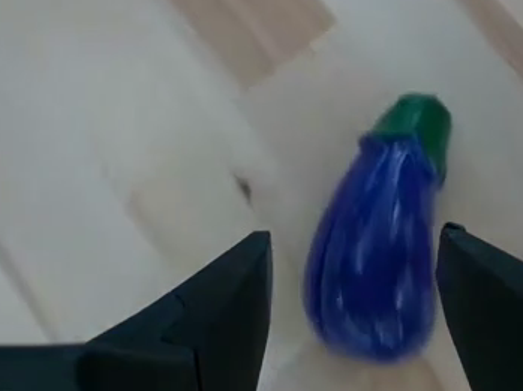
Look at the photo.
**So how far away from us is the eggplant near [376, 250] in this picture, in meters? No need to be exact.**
0.12 meters

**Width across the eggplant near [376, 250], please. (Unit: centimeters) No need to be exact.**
3 centimeters

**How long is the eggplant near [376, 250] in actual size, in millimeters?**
64 millimeters

